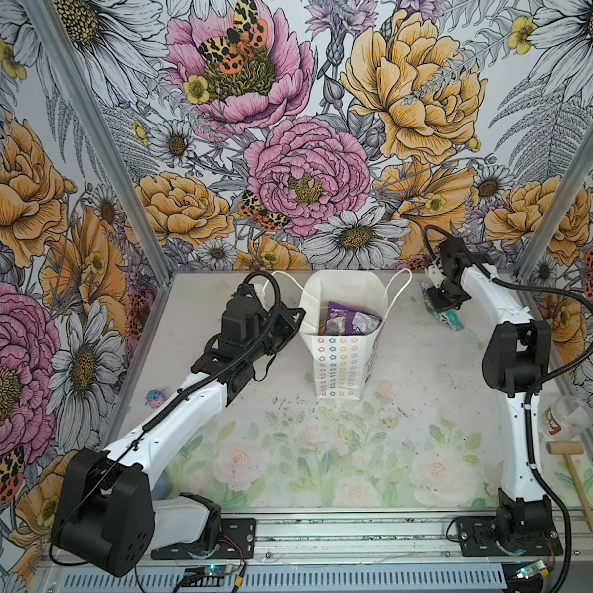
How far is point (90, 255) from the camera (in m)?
0.891
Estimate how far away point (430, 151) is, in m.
0.964
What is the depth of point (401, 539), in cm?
77.1
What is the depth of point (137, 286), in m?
1.116
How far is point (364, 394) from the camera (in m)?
0.959
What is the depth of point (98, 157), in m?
0.922
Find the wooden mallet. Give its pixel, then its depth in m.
(580, 490), 0.811 m
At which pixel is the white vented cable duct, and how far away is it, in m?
(430, 578), 0.719 m
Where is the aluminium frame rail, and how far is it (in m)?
(363, 535), 0.771 m
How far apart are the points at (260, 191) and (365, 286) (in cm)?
41.8
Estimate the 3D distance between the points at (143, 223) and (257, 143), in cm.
42.4
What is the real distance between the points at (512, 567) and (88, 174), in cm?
124.1
